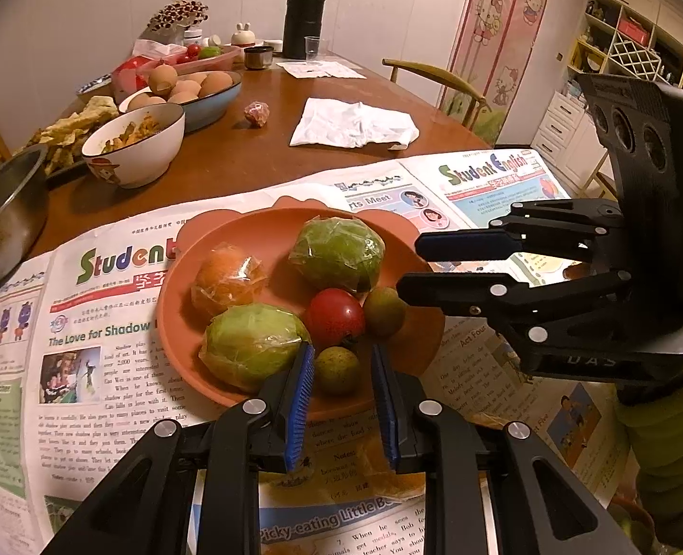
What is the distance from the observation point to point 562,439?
134mm

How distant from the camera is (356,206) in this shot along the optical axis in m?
0.244

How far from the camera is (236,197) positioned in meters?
0.223

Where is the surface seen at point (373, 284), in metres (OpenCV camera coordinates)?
(0.018, 0.004, 0.166)

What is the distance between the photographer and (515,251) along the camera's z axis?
0.453 ft

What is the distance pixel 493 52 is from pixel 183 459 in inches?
86.23

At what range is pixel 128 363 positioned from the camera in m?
0.135

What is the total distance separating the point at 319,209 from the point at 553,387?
21.1 centimetres

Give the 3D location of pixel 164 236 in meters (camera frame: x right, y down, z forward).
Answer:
(-0.132, -0.031, 0.191)

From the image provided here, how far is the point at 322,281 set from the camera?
0.162 m

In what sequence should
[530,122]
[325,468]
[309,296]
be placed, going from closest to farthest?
[325,468], [309,296], [530,122]

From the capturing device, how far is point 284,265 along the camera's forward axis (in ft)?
0.619

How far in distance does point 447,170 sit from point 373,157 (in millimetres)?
86

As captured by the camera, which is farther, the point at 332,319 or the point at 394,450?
the point at 332,319

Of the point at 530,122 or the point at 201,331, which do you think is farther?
the point at 530,122

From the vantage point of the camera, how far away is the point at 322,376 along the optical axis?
13.2 cm

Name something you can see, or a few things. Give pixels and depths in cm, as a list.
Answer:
- orange plate (173, 311): 14.1 cm
- tomato (334, 317): 14.6 cm

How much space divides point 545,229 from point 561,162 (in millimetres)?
3141
